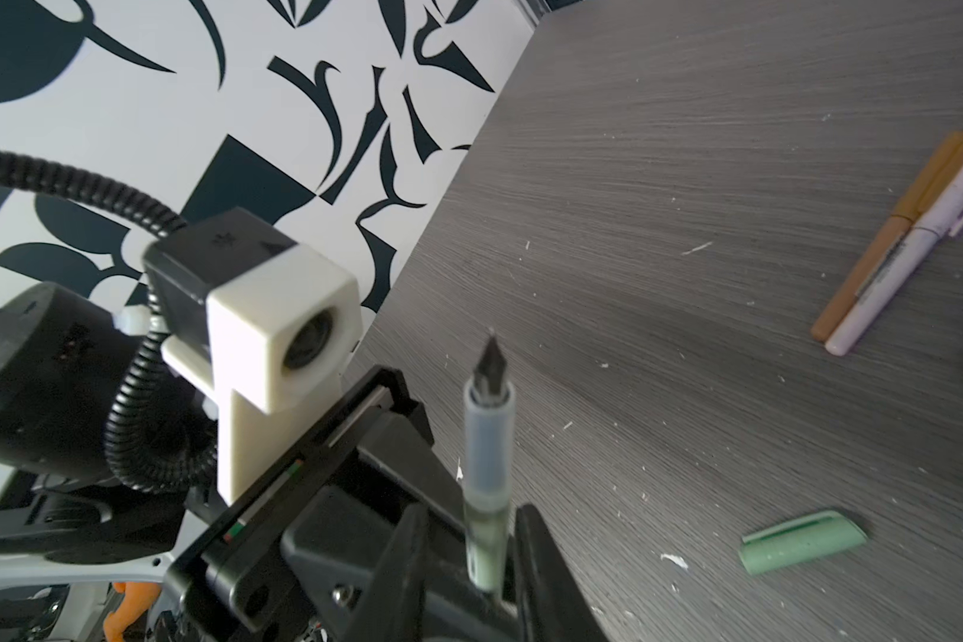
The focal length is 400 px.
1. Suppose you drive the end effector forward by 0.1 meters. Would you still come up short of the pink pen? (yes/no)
Yes.
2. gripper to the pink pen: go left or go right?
Right.
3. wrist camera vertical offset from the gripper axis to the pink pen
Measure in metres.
0.023 meters up.
